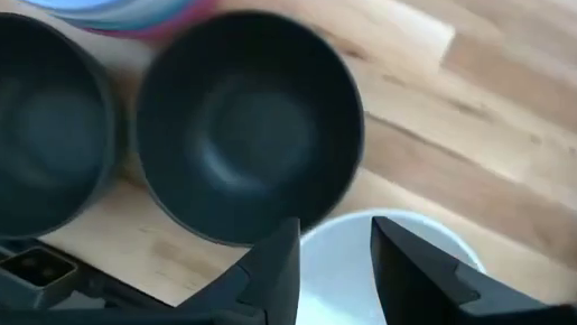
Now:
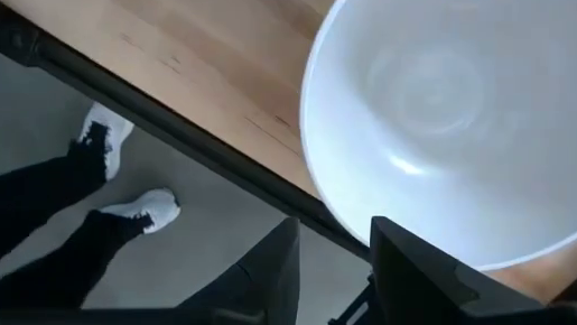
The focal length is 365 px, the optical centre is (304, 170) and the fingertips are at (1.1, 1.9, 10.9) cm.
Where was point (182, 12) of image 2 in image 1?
[196, 255]
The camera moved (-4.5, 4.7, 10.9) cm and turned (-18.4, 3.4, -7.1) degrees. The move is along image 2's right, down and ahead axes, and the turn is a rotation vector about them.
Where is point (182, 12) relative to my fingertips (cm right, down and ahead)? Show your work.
Same point in image 1: (196, 255)
Lens distortion: small
Corrected for the turn = (196, 255) rotated by (18.4, -3.4, 7.1) degrees = (171, 122)
Shift in y = 122 - 12 = 110 px
Pixels from centre = 122 - 170 = -48 px
Depth = (focal length · move down - pixels from centre · move ahead) / shift = (365 · 4.7 - (-48) · 10.9) / 110 = (1715.5 - (-523.2)) / 110 = 2238.7 / 110 = 20.4 cm
Right of the camera = (x - centre x) · depth / focal length = (182 - 304) · 20.4 / 365 = -6.8 cm
Down from the camera = (y - centre y) · depth / focal length = (12 - 170) · 20.4 / 365 = -8.8 cm
From the fingertips = (right, down, depth) - fingertips = (-6.8, -8.8, 20.4) - (1.1, 1.9, 10.9) = (-7.9, -10.7, 9.5) cm
Between the fingers? no
